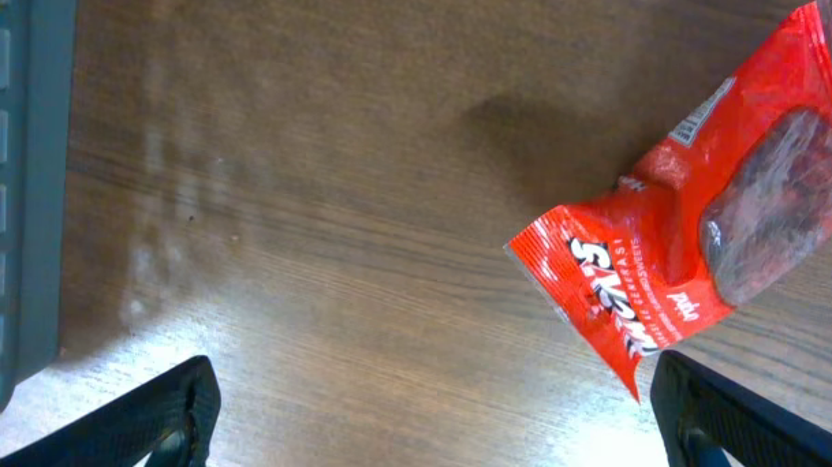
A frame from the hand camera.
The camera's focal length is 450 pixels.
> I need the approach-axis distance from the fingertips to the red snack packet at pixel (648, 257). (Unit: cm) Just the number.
8.6
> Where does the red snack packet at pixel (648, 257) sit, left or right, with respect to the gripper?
right
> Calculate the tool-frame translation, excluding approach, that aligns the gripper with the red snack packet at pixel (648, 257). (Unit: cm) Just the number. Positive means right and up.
8.7, -2.0
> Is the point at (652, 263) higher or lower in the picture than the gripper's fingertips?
higher
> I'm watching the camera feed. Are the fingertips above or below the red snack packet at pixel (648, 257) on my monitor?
below
